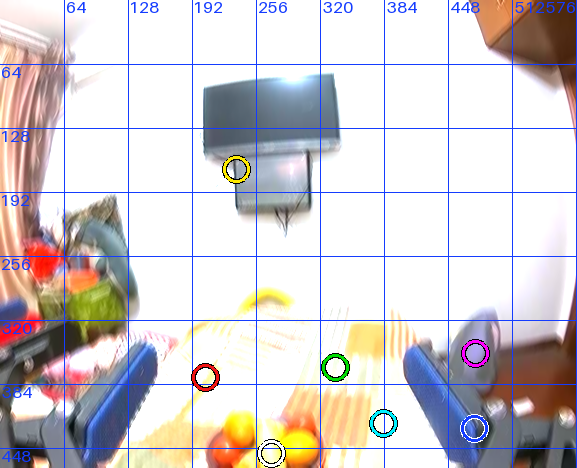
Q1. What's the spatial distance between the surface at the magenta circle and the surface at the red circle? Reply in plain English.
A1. ~136.8 cm

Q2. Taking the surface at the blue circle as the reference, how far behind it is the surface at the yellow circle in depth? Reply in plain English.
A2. Roughly 144.8 cm farther from the camera.

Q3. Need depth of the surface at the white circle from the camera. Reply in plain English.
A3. Roughly 33.0 cm from the viewpoint.

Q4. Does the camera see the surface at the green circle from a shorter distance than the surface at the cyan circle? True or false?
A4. False

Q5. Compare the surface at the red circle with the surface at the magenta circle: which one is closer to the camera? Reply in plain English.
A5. Closer: the surface at the red circle

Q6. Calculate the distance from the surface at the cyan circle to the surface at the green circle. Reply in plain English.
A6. Straight line: 21.7 cm.

